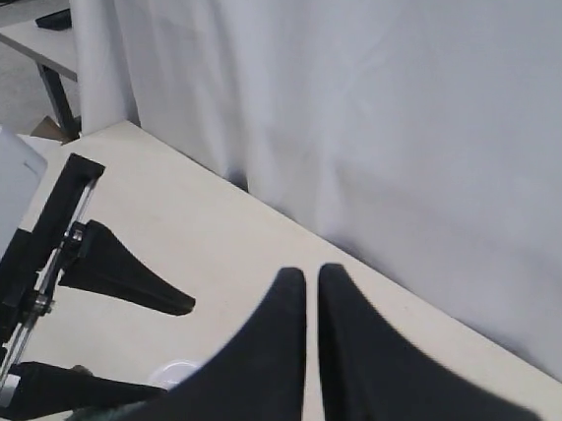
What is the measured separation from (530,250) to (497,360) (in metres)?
0.130

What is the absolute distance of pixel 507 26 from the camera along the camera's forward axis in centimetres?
34.9

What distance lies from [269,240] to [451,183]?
246 mm

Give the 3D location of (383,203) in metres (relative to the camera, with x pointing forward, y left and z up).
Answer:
(0.523, -0.111, 0.008)

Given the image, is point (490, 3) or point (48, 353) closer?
point (490, 3)

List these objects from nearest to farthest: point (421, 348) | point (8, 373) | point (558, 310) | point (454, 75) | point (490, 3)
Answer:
1. point (8, 373)
2. point (490, 3)
3. point (454, 75)
4. point (558, 310)
5. point (421, 348)

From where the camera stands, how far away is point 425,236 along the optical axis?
0.505 meters

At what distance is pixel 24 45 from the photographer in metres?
1.081

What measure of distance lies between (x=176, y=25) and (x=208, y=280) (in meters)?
0.304

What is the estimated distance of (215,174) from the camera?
0.713 meters

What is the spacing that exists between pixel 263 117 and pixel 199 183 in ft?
0.546

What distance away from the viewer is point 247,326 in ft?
0.288

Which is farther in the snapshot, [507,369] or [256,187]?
[256,187]

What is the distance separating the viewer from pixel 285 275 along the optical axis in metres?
0.110

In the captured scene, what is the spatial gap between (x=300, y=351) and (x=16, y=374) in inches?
7.69

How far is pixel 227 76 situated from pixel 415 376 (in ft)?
1.784

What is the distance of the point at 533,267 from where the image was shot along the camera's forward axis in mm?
435

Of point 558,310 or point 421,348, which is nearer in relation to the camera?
point 558,310

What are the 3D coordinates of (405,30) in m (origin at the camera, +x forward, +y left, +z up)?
(0.404, -0.105, 0.153)

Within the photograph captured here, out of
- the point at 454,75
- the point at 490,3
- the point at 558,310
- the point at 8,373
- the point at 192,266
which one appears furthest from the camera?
the point at 192,266

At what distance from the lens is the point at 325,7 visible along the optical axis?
445 millimetres

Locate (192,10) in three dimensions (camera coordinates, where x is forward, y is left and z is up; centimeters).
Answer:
(54.3, 10.0, 22.6)

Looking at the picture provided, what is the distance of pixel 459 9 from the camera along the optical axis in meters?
0.366
